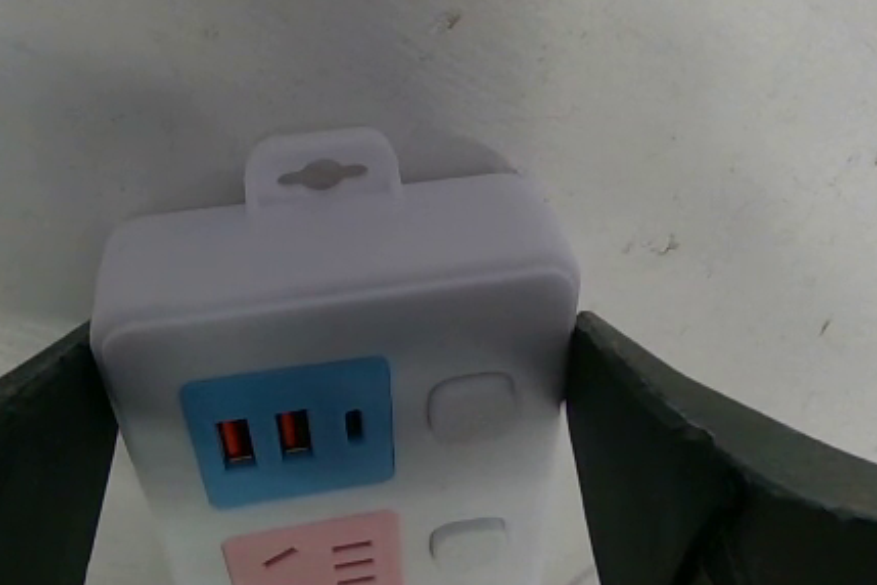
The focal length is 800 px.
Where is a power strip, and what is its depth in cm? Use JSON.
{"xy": [332, 354], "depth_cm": 12.3}
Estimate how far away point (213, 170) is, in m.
0.140
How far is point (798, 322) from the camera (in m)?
0.193
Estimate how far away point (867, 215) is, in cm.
17.8
